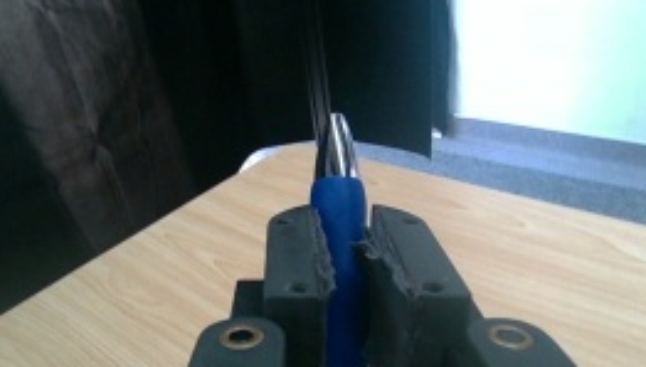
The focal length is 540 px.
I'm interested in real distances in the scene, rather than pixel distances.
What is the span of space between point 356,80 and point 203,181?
510mm

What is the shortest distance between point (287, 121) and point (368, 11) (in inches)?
14.98

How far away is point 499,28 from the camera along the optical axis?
173.2 cm

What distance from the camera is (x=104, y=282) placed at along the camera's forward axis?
0.437m

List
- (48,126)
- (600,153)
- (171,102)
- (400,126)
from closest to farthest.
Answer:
(48,126)
(171,102)
(400,126)
(600,153)

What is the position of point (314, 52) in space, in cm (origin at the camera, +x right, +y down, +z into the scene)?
(-2.6, -36.0, 151.3)

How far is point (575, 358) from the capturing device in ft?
1.009

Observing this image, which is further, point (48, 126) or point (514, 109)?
point (514, 109)

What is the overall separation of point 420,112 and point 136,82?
2.504ft

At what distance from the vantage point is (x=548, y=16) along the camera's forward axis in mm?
1628

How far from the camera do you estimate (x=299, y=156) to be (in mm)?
600

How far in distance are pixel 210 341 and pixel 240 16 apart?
1.414m

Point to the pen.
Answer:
(341, 284)

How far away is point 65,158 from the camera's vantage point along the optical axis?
1.128 metres

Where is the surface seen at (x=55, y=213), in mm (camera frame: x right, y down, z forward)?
(-584, 64, 1134)

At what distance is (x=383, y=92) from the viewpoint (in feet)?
5.016

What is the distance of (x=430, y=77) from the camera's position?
147.9 cm

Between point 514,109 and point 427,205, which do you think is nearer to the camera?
point 427,205
